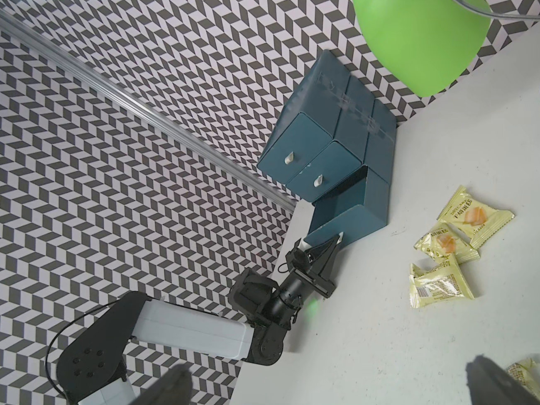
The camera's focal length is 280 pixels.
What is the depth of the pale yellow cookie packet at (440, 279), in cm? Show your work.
Real size ≈ 6.3 cm
Opposite edges: (410, 285), (462, 276)
Size in the image = sqrt((462 - 410)^2 + (285 - 276)^2) = 53 px
Depth = focal length * real size / size in the image = 280 * 6.3 / 53 = 33.3 cm
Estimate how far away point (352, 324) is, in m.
0.440
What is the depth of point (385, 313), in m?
0.395
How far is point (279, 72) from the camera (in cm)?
65.3
